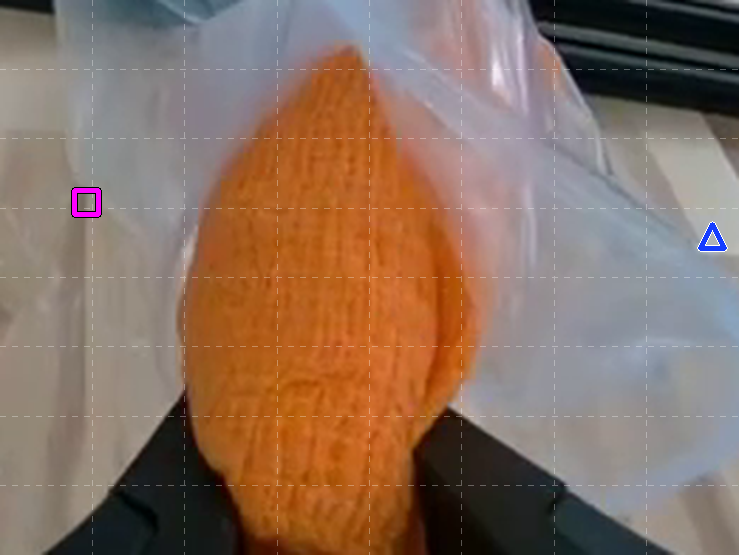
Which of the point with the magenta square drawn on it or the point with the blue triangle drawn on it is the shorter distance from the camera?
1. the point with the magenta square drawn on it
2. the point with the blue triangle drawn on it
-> 1.
